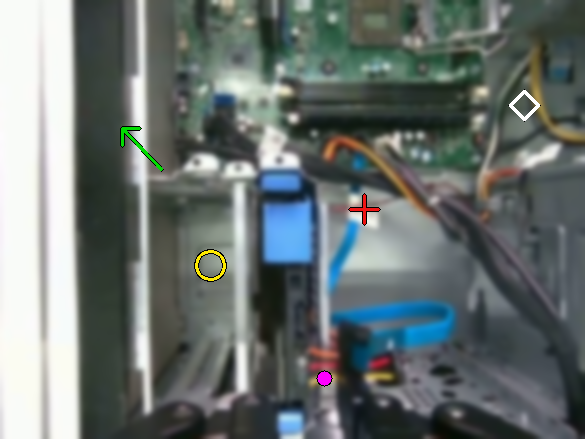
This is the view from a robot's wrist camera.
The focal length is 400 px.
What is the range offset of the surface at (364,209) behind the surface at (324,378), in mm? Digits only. 99
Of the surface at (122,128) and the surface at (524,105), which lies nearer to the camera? surface at (122,128)
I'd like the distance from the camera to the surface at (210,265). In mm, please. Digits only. 328
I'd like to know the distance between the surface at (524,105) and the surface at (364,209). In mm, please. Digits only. 180
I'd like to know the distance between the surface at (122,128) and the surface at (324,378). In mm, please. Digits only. 138
